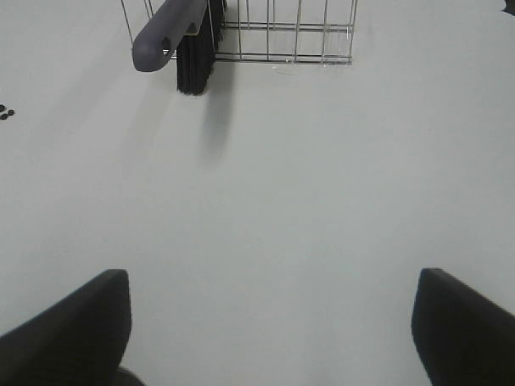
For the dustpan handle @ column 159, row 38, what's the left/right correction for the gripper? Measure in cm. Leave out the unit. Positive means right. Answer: -9.0
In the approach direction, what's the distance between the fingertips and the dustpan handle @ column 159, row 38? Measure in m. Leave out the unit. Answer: 0.287
